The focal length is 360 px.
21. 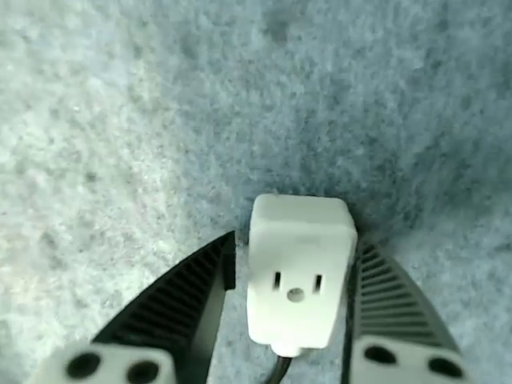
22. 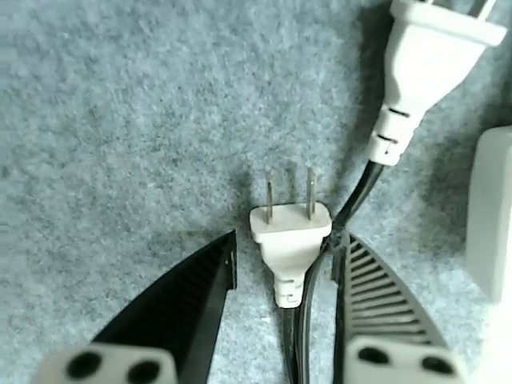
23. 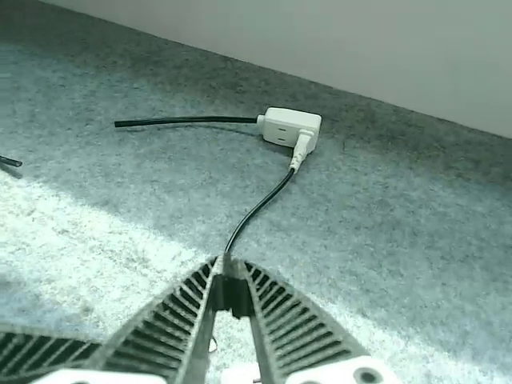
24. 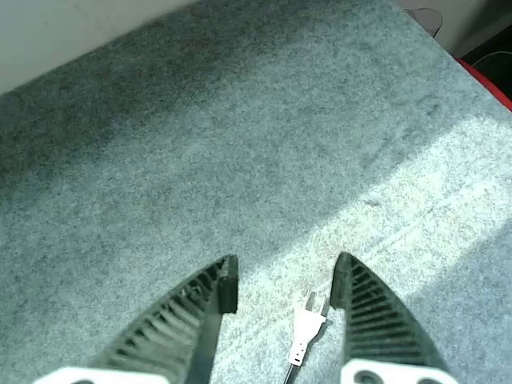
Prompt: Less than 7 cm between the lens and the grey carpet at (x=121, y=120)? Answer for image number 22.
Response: no

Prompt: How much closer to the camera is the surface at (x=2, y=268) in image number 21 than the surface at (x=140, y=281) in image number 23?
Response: 6.4 cm

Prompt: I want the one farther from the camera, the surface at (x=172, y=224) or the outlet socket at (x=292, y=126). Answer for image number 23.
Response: the outlet socket at (x=292, y=126)

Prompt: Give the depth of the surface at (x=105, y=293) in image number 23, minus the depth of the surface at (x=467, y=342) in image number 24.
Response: -8.4 cm

